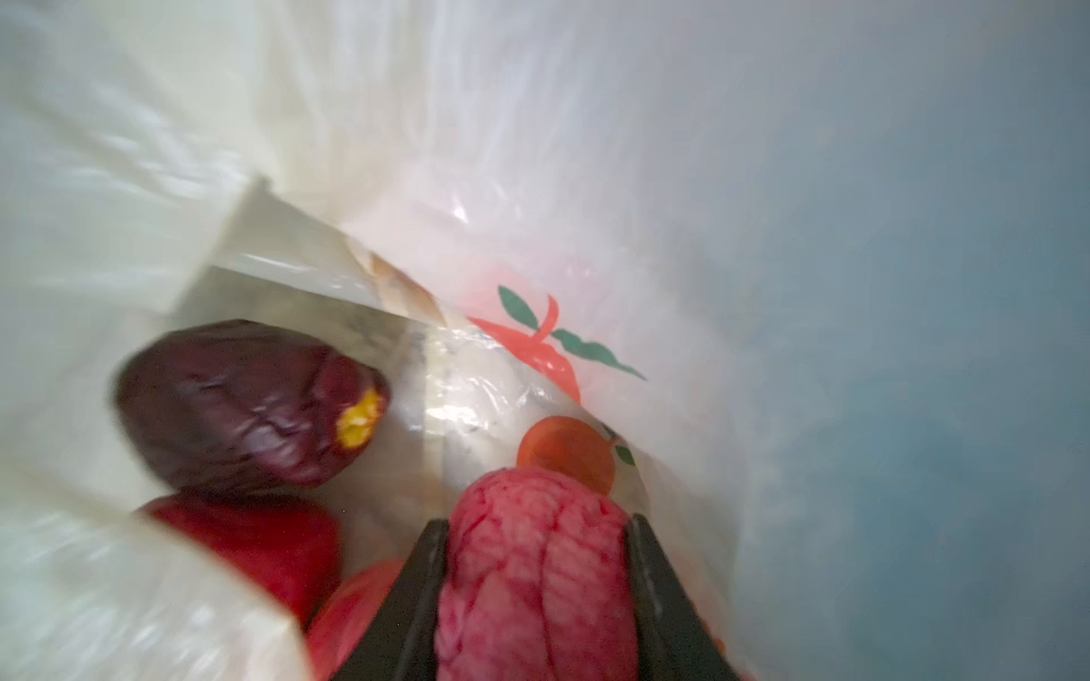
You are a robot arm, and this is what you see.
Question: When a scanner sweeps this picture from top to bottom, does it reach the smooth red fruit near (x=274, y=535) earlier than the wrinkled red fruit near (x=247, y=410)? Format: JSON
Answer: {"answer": "no"}

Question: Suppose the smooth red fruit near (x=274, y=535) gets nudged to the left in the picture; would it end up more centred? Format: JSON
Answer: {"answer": "no"}

